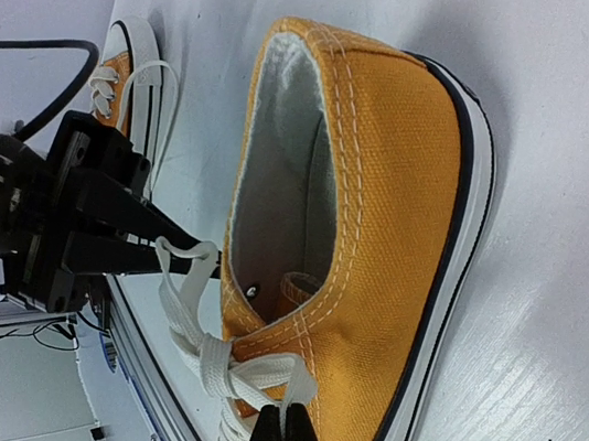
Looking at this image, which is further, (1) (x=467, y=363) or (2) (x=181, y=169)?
(2) (x=181, y=169)

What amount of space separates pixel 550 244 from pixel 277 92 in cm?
9.3

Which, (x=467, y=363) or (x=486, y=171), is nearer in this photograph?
(x=486, y=171)

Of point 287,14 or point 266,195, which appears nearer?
point 266,195

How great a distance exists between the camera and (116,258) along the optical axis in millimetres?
162

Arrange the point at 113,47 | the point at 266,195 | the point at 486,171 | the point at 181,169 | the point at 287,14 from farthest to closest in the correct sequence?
the point at 113,47
the point at 181,169
the point at 287,14
the point at 266,195
the point at 486,171

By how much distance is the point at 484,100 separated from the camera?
0.11 metres

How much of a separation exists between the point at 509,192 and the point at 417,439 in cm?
10.7

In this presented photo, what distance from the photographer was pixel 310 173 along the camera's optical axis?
13.1cm

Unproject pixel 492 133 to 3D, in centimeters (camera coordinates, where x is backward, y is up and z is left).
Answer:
(-11.2, 2.9, -6.5)

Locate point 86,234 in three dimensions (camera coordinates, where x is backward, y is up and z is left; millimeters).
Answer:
(-167, -7, 102)

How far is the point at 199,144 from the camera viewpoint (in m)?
0.26

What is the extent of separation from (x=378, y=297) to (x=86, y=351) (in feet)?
2.55

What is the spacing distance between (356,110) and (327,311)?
0.06 meters

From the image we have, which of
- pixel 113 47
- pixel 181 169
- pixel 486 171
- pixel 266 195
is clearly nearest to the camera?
pixel 486 171

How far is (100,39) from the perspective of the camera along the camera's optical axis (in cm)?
50.3

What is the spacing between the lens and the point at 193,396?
30.1 cm

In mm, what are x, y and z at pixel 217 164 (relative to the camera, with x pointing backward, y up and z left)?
(-244, 36, 50)

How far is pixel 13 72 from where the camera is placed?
0.45 m

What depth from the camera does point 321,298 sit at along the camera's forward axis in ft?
0.34

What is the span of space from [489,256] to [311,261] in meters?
0.07

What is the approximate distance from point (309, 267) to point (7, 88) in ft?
1.96

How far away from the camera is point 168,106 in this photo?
0.30m
